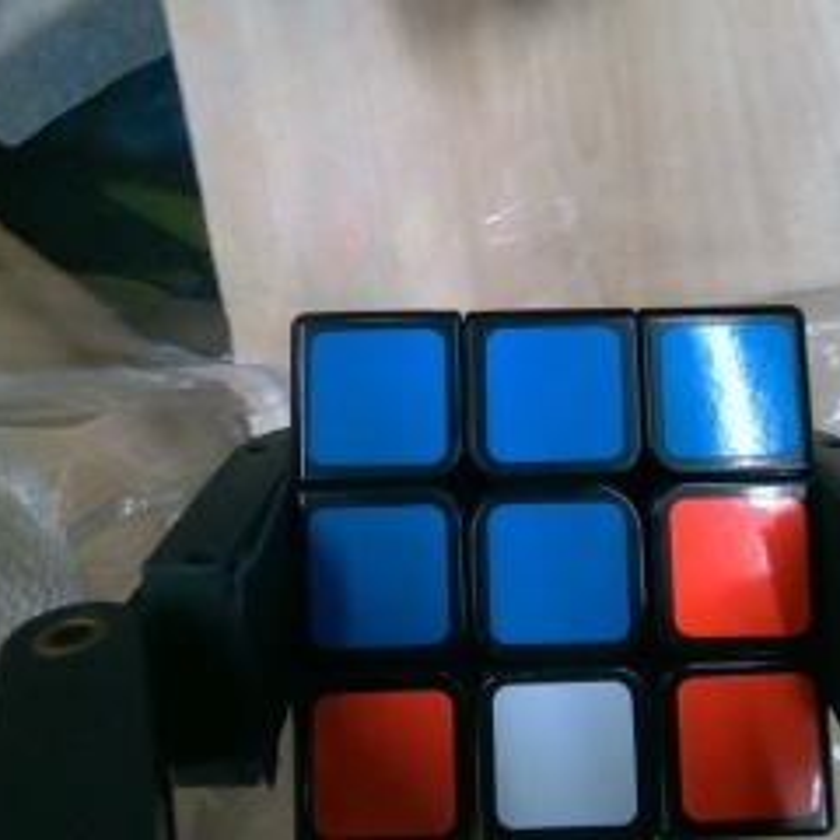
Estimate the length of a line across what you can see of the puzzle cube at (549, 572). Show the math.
True size ~ 5.7 cm
Edge pixels: (307, 575), (811, 570)
Size in the image = sqrt((811 - 307)**2 + (575 - 570)**2) = 504 px
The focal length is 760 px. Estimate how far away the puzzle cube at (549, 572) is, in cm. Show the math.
Distance from the camera = focal length * true size / size in the image = 760 * 5.7 / 504 = 8.6 cm
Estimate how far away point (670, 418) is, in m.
0.088
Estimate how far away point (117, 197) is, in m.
0.343
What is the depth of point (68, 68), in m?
0.887
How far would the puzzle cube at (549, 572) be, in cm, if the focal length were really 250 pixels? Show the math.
Distance from the camera = focal length * true size / size in the image = 250 * 5.7 / 504 = 2.8 cm
